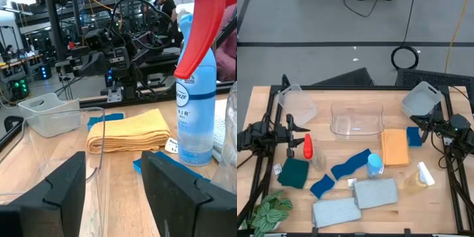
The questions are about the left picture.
Between the surface at x=89, y=34 and the surface at x=33, y=40, the lens is nearest to the surface at x=89, y=34.
Between the surface at x=199, y=195 and the surface at x=141, y=55, the lens is nearest to the surface at x=199, y=195.
Between the surface at x=35, y=75 and the surface at x=77, y=66, the lens is nearest to the surface at x=77, y=66.
